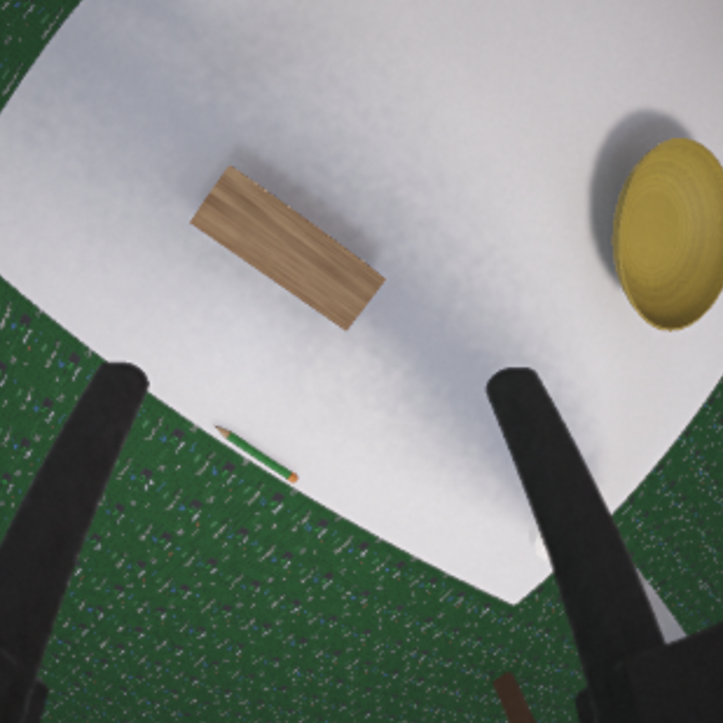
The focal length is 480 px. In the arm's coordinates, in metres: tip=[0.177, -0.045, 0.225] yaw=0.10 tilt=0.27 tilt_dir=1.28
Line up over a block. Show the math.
Block: at (286, 249)
Spot straight below the gripper: (285, 251)
Gap right in the image ≈ 0.001 m
Gap up in the image ≈ 0.002 m
Image right, in the arm's axes = (cos(yaw), sin(yaw)) = (cos(0.10), sin(0.10)) = (0.995, 0.100)
Image up, in the arm's axes = (-sin(yaw), cos(yaw)) = (-0.100, 0.995)
Move = gap right · image right + gap up · image up = 0.001 · (0.995, 0.100) + 0.002 · (-0.100, 0.995) = (0.001, 0.002) m
Target = tip + move = (0.177, -0.045) + (0.001, 0.002) = (0.178, -0.043) m
Distance to move = √(0.001² + 0.002²) = 0.002 m
Already lined up (within 0.02 m)? 0.002 < 0.02, so yes
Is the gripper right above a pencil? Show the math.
Pencil: at (258, 455)
Spot straight below the gripper: (285, 251)
Gap right in the image ≈ -0.021 m
Gap up in the image ≈ -0.173 m
Image right, in the arm's axes = (cos(yaw), sin(yaw)) = (cos(0.10), sin(0.10)) = (0.995, 0.100)
Image up, in the arm's axes = (-sin(yaw), cos(yaw)) = (-0.100, 0.995)
Move = gap right · image right + gap up · image up = -0.021 · (0.995, 0.100) + (-0.173) · (-0.100, 0.995) = (-0.004, -0.174) m
Target = tip + move = (0.177, -0.045) + (-0.004, -0.174) = (0.173, -0.219) m
Distance to move = √((-0.004)² + (-0.174)²) = 0.174 m
Lined up (within 0.02 m)? 0.174 ≥ 0.02, so no
